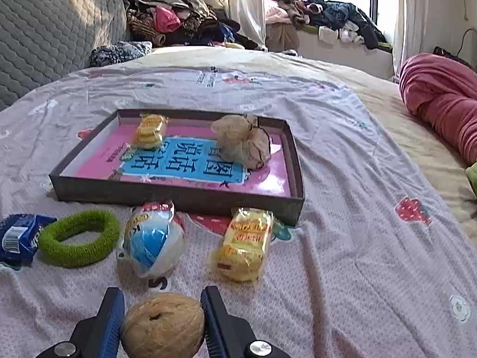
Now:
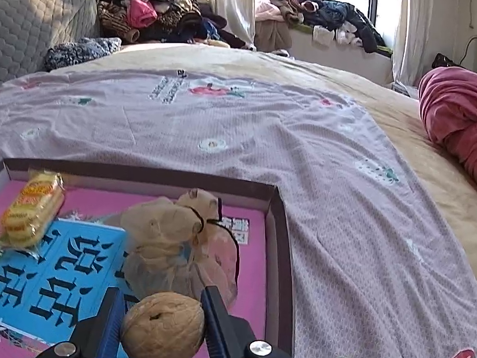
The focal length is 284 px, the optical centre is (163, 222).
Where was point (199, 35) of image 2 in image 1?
[217, 39]
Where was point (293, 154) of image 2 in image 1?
[295, 112]
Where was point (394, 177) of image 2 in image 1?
[365, 127]
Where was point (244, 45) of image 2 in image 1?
[256, 46]
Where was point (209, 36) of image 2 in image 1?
[226, 39]
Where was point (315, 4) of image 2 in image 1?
[319, 6]
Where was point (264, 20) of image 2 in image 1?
[274, 23]
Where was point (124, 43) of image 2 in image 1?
[153, 46]
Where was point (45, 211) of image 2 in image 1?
[161, 130]
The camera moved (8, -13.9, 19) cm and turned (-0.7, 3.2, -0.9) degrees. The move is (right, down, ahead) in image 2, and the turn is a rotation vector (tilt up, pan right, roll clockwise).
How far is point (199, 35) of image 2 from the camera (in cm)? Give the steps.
In image 1: (217, 39)
Lens distortion: too large to triangulate
Depth ≈ 143.7 cm
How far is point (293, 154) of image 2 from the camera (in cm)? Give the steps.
In image 1: (295, 112)
Lens distortion: too large to triangulate
Depth ≈ 31.9 cm
